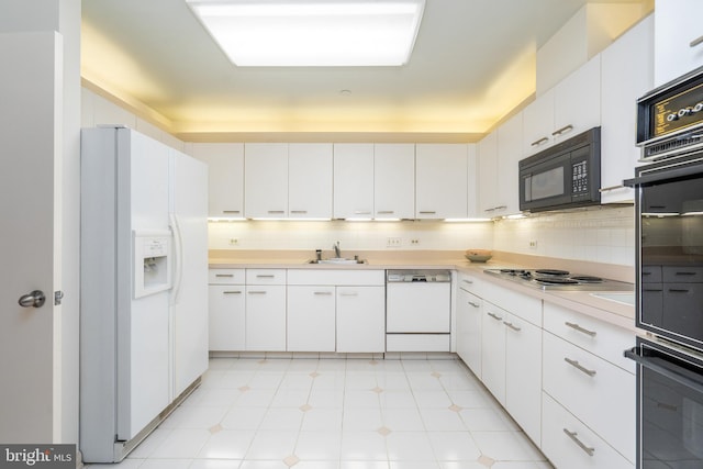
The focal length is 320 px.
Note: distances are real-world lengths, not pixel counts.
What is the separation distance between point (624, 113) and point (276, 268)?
2712 mm

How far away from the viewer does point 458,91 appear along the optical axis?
2.93 m

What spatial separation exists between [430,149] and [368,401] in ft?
8.09

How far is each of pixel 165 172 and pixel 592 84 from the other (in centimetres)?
248

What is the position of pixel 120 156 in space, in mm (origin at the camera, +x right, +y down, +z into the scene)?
(-1231, -415, 1703)

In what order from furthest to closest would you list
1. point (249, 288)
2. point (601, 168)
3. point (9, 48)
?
point (249, 288), point (601, 168), point (9, 48)

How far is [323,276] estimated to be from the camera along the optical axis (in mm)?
3105

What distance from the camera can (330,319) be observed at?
3.10 meters

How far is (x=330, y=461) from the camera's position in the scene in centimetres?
172

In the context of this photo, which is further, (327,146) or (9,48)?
(327,146)

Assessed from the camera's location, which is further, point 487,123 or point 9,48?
point 487,123

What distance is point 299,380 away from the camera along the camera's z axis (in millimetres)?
2709

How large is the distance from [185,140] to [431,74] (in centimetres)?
266

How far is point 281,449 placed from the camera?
182 cm

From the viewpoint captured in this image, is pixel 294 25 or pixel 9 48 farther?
pixel 294 25

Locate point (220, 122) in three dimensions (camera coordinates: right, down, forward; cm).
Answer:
(-150, -128, 367)

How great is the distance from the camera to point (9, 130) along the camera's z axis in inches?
49.2

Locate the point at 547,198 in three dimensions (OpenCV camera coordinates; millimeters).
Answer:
(1228, -227, 2004)

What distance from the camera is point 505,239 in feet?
10.9

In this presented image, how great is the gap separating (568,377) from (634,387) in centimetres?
36

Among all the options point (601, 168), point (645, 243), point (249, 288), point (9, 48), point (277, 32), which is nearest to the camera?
point (645, 243)

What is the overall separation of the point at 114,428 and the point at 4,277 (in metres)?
0.98

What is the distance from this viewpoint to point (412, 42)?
2.01m
